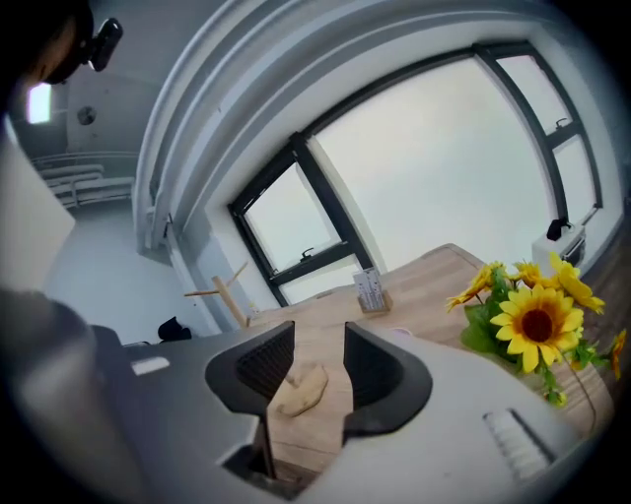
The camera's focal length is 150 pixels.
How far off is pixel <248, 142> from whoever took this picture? approximately 77.6 cm
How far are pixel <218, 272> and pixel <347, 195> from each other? approximately 132.5 cm
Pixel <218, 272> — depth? approximately 126.5 cm
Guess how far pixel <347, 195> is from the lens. approximately 96.7 cm
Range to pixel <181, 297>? approximately 140.7 cm
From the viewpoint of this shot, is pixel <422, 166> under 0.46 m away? no
